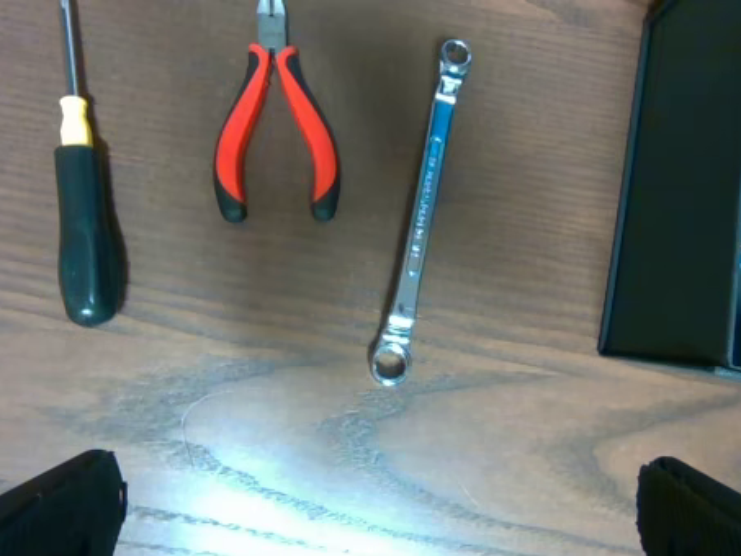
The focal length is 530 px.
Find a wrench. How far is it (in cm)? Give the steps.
Position in the image: (391, 349)
Edges: (385, 385), (454, 40)
Apparent span = sqrt((454 - 385)**2 + (385 - 40)**2) = 352 px
True span ~ 16.8 cm
Distance from the camera = focal length * true span / apparent span = 530 * 16.8 / 352 = 25.3 cm
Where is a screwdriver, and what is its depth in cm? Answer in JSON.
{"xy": [90, 259], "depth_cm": 21.6}
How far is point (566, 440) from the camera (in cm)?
25.6
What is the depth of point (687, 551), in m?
0.081
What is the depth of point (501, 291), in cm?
25.7
